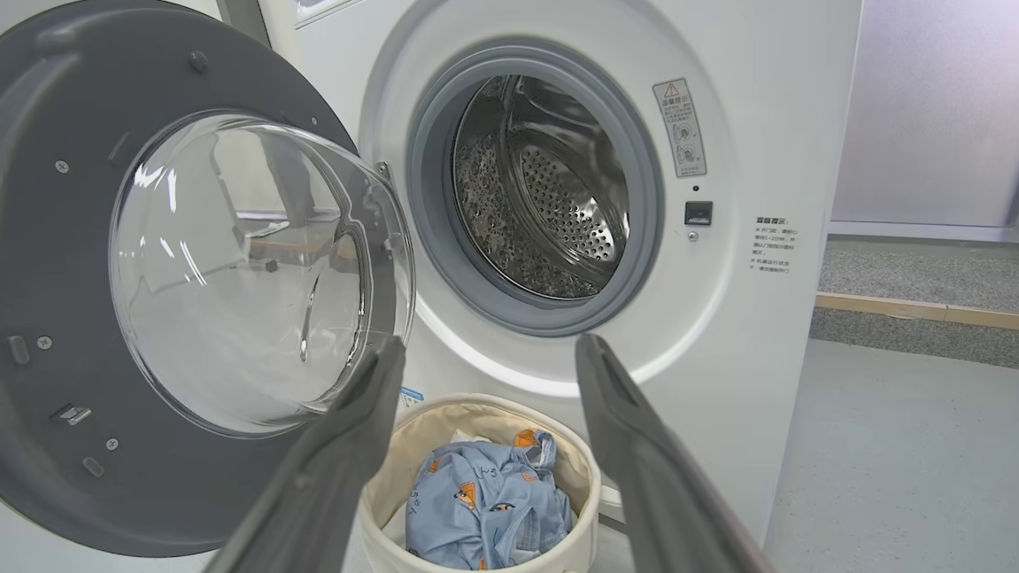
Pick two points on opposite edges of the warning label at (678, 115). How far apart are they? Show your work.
Real size ≈ 7.7 cm
Endpoints: (669, 81), (694, 176)
Apparent size = sqrt((694 - 669)^2 + (176 - 81)^2) = 98 px
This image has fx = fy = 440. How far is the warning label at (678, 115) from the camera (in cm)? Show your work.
Distance = focal length * real size / apparent size = 440 * 7.7 / 98 = 34.6 cm
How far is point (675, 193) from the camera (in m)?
0.371
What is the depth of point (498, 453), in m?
0.497
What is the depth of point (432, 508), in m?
0.457
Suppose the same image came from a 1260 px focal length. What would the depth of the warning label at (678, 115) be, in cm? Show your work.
Distance = focal length * real size / apparent size = 1260 * 7.7 / 98 = 99.0 cm
